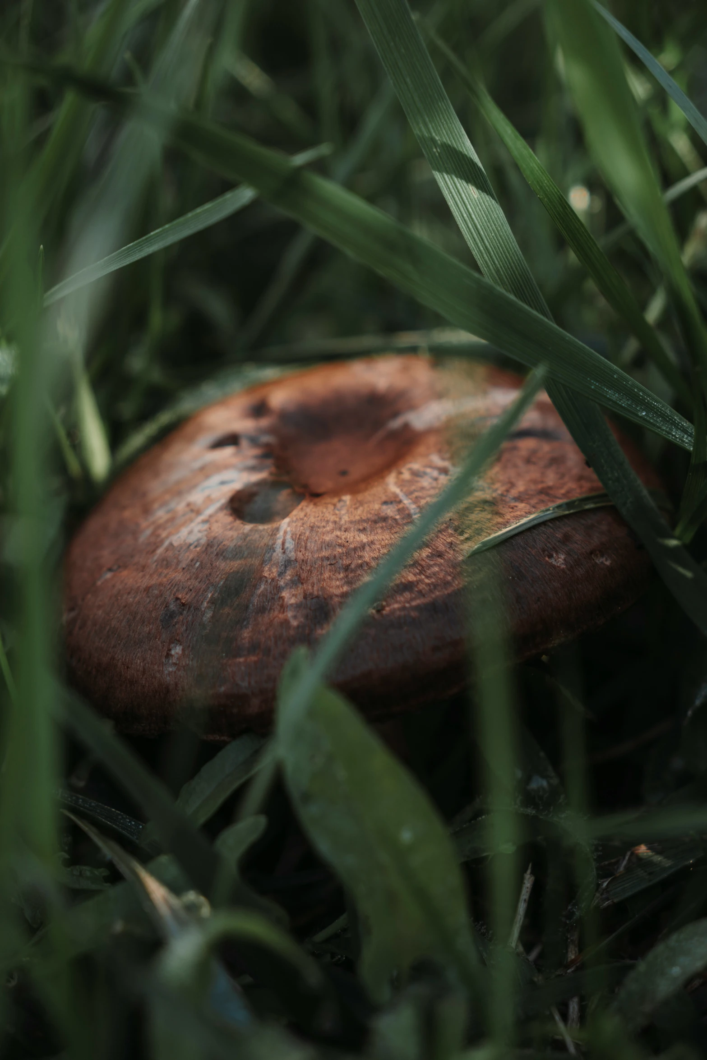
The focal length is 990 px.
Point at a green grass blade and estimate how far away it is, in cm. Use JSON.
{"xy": [410, 262], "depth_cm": 12.5}
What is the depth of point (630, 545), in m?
0.145
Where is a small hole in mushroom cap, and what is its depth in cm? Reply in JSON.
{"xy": [265, 501], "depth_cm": 16.4}
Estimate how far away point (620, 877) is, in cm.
13.4
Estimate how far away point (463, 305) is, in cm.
12.9
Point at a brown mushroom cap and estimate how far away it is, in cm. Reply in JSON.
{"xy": [315, 538], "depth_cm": 14.5}
